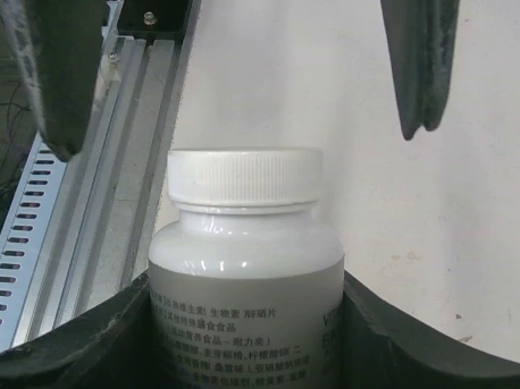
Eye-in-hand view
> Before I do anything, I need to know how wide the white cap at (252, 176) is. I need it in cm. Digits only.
1.2
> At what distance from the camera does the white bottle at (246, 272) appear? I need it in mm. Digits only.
92
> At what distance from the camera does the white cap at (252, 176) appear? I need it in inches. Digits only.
3.7
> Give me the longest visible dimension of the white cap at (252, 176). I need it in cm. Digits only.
3.6
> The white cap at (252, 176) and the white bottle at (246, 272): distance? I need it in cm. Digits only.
2.0
